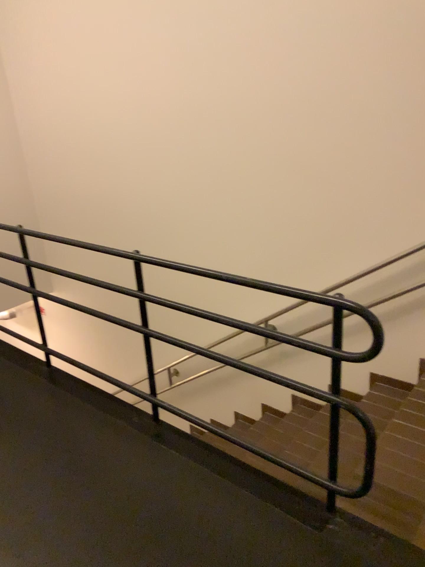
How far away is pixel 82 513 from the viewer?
1828 millimetres

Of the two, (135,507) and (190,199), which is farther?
(190,199)

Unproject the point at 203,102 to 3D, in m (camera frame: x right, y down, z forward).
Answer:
(-0.05, -1.12, 2.99)

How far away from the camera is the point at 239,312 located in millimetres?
3281

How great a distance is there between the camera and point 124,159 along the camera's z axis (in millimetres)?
3639

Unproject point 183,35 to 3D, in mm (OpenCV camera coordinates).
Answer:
(-176, -1528, 2963)

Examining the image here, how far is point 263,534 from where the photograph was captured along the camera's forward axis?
5.56ft

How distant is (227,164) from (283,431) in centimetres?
174

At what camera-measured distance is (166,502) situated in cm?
185

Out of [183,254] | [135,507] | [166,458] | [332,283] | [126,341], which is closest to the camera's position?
[135,507]

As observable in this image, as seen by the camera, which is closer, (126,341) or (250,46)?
(250,46)

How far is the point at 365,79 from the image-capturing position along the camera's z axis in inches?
91.1

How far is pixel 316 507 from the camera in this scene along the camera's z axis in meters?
1.81

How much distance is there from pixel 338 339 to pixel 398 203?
49.6 inches

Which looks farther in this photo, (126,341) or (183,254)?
(126,341)

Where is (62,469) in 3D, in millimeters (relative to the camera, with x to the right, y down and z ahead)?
(-658, 845, 2061)

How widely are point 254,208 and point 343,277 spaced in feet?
2.32

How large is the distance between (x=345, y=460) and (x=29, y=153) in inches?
149

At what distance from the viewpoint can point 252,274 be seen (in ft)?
10.4

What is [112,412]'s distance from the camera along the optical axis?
2410 millimetres

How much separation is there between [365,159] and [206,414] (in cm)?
246

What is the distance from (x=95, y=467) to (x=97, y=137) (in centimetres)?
262

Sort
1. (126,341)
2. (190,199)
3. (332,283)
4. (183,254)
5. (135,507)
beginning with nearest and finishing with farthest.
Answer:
(135,507)
(332,283)
(190,199)
(183,254)
(126,341)
